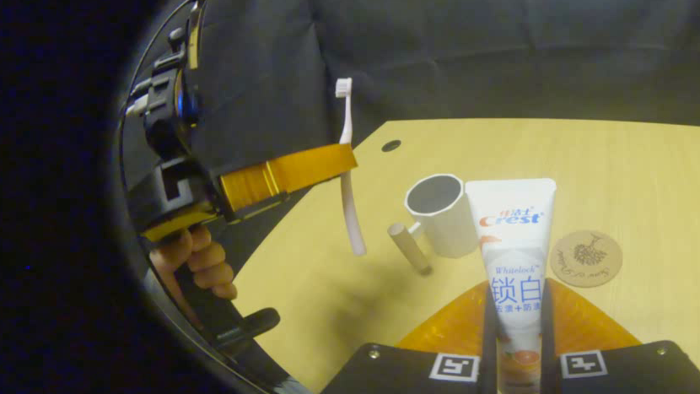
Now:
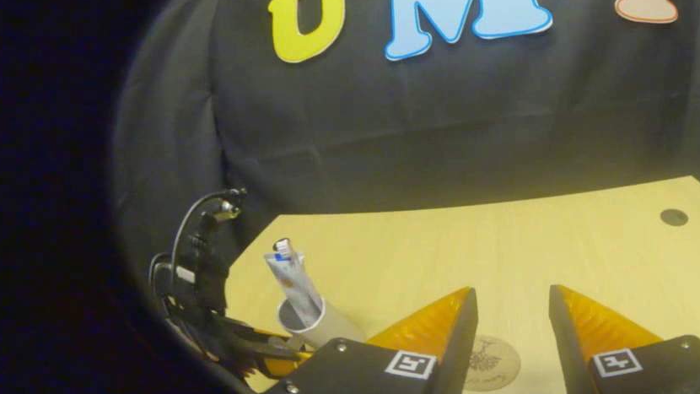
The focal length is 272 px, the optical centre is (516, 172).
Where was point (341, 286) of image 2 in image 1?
[458, 181]
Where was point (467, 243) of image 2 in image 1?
[582, 153]
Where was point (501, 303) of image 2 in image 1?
[610, 204]
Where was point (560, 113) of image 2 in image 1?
[675, 53]
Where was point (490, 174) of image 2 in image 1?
[605, 98]
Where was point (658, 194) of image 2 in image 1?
out of view
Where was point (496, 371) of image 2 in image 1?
[601, 266]
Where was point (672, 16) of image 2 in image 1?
out of view
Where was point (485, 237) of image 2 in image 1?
[598, 150]
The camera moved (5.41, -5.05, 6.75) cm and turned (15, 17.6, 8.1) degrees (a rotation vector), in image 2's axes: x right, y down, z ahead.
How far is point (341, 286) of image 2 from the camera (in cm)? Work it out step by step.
In image 1: (458, 181)
Lens distortion: too large to triangulate
Depth ≈ 33.9 cm
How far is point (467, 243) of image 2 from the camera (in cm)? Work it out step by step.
In image 1: (582, 153)
Lens distortion: too large to triangulate
Depth ≈ 45.1 cm
